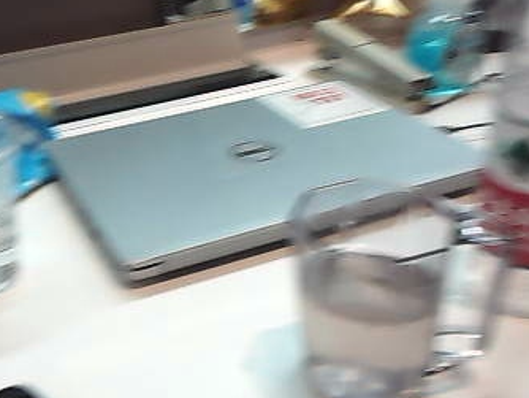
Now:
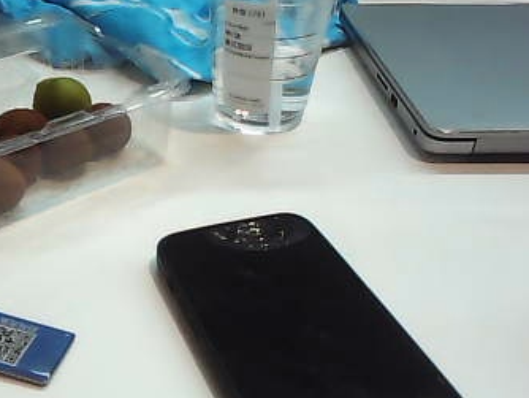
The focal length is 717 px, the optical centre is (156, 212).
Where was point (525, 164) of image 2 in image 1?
[206, 269]
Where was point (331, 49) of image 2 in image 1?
[38, 189]
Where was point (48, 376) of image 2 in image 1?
out of view
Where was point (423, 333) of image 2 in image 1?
out of view
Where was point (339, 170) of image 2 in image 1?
[57, 318]
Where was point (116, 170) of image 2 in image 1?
out of view
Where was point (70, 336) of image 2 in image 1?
out of view
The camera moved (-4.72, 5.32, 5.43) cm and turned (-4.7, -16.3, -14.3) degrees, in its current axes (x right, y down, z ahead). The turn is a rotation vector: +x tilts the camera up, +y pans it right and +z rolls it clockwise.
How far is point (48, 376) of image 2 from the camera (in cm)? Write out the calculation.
Match in image 1: out of view, so can't triangulate
Depth ≈ 27.8 cm
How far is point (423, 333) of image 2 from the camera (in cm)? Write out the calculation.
Match in image 1: out of view, so can't triangulate
Depth ≈ 30.6 cm
